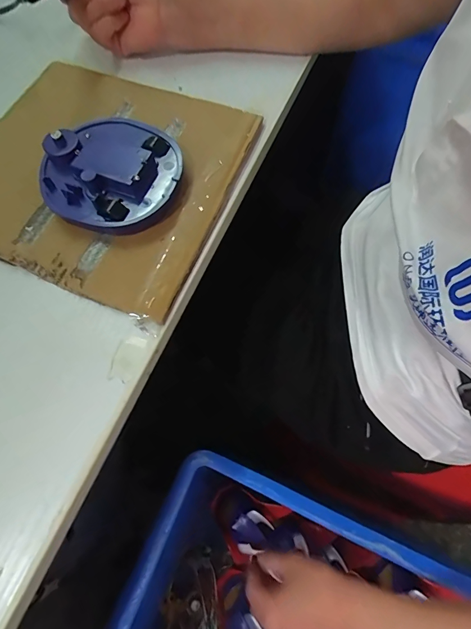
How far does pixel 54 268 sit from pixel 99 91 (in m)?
0.185

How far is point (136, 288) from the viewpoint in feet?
0.854

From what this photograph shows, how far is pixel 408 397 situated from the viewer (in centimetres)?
28.8

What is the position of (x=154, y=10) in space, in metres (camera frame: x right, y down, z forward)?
(-0.077, -0.290, 0.335)

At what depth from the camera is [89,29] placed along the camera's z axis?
1.104 ft

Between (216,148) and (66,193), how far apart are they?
5.11 inches

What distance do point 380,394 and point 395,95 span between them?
49.3cm

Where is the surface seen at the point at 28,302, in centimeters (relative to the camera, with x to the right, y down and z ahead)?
(-19.9, -1.1, 33.9)

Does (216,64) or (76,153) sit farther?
(216,64)

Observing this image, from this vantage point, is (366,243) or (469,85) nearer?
(469,85)

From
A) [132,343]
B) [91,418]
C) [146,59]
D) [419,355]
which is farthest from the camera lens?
[91,418]

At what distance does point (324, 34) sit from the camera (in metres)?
0.356

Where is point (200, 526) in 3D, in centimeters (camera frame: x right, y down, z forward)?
(-5.1, 30.5, 50.5)

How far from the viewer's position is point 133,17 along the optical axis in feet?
1.103

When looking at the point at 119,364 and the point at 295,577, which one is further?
the point at 295,577

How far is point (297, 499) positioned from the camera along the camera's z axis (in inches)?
13.22

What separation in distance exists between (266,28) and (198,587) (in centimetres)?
67.9

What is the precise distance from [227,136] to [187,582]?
21.89 inches

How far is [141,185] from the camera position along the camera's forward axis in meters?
0.267

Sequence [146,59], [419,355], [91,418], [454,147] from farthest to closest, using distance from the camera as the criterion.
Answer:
[91,418] → [146,59] → [419,355] → [454,147]

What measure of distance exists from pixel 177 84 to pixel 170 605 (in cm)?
63.0

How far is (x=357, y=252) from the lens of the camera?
1.062ft

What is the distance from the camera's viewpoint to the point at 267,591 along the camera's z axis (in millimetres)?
341
